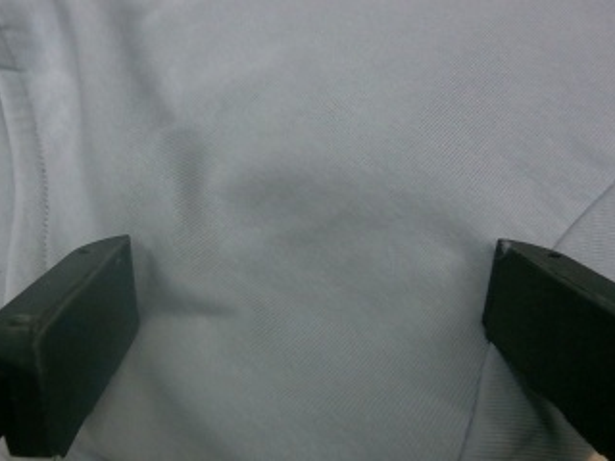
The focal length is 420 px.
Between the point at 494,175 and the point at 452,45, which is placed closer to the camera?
the point at 494,175

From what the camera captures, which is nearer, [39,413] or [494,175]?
[39,413]

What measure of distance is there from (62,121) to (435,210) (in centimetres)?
13.7

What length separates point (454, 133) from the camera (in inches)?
5.33

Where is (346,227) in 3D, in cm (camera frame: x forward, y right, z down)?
(12.8, 1.2, -0.1)

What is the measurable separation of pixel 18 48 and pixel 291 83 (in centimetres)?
11.3

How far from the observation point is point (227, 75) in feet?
0.497

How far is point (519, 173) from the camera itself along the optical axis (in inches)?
5.03

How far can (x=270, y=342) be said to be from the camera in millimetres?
120

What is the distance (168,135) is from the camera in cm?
14.3

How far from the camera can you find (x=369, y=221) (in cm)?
12.7

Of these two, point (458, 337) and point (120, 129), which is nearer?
point (458, 337)

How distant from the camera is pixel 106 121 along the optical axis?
0.149 metres

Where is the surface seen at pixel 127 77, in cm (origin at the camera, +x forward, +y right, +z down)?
(15.3, -6.8, -5.8)

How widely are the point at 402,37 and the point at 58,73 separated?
0.436 ft

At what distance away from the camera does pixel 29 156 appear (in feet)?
0.482

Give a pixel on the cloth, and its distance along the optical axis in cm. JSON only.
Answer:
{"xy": [327, 173], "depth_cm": 13.2}

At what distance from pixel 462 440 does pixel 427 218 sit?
0.059 m
